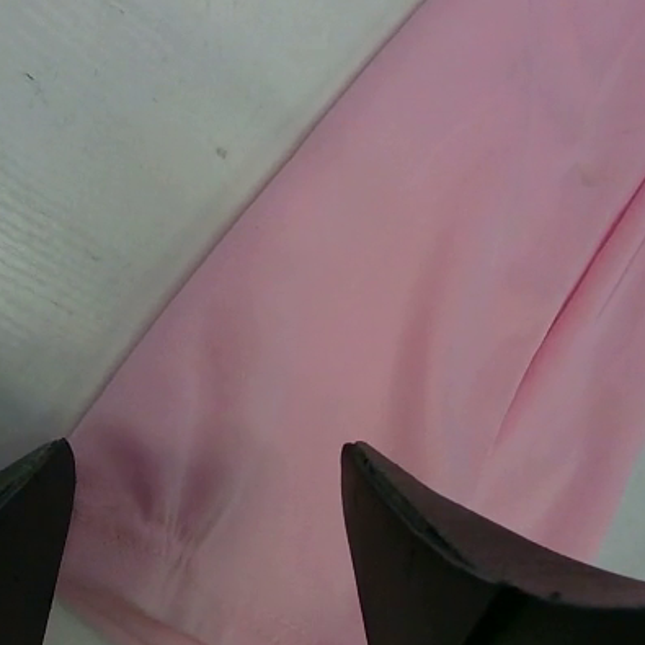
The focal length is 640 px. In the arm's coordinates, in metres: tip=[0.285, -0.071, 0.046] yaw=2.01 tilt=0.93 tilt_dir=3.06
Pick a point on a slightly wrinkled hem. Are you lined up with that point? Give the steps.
Slightly wrinkled hem: at (217, 624)
Where the gripper would land if lowered straight down: (162, 435)
Gap right in the picture ≈ 0.019 m
Gap up in the picture ≈ -0.060 m
Picture right, in the arm's axes = (cos(yaw), sin(yaw)) = (cos(2.01), sin(2.01)) = (-0.425, 0.905)
Picture up, in the arm's axes = (-sin(yaw), cos(yaw)) = (-0.905, -0.425)
Move = gap right × picture right + gap up × picture up = 0.019 × (-0.425, 0.905) + (-0.060) × (-0.905, -0.425) = (0.046, 0.043) m
New position = tip + move = (0.285, -0.071) + (0.046, 0.043) = (0.331, -0.028) m
Length of the move = √(0.046² + 0.043²) = 0.063 m
Lined up (within 0.02 m)? 0.063 ≥ 0.02, so no
